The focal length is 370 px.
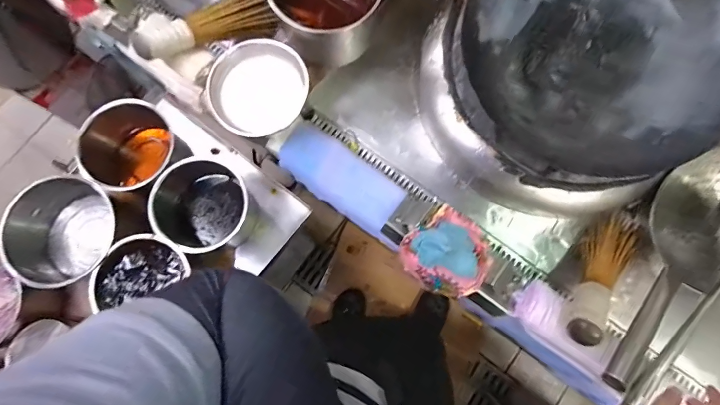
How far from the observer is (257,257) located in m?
0.69

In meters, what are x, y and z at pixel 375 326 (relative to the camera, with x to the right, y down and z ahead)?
(0.059, 0.482, 1.450)

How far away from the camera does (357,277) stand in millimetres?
1464

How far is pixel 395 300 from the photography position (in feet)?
4.75

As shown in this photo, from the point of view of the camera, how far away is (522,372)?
4.438ft

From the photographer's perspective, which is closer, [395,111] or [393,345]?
[395,111]

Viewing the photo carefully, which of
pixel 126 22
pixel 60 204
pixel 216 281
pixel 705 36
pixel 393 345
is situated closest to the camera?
pixel 216 281

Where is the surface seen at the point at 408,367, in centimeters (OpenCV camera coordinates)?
(18.2, 61.6, 139.6)

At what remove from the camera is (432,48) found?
70.5 cm

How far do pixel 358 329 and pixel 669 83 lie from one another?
120.2 centimetres

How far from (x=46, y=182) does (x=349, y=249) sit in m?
0.99

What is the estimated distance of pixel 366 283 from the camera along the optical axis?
1.47 m

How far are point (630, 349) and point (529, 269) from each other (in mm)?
199

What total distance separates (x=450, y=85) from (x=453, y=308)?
100.1 cm

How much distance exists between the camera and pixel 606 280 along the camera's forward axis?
2.085ft

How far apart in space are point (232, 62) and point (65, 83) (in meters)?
1.05

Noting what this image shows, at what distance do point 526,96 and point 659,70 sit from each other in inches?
8.08

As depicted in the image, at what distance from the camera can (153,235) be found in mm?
597

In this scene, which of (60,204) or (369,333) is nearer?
(60,204)

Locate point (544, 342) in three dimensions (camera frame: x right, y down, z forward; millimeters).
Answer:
(290, 219, 586)

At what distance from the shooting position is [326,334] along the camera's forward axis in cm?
143.5

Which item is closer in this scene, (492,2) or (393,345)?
(492,2)

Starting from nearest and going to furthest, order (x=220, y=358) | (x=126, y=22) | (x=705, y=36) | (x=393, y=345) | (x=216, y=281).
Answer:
(x=220, y=358), (x=216, y=281), (x=705, y=36), (x=126, y=22), (x=393, y=345)
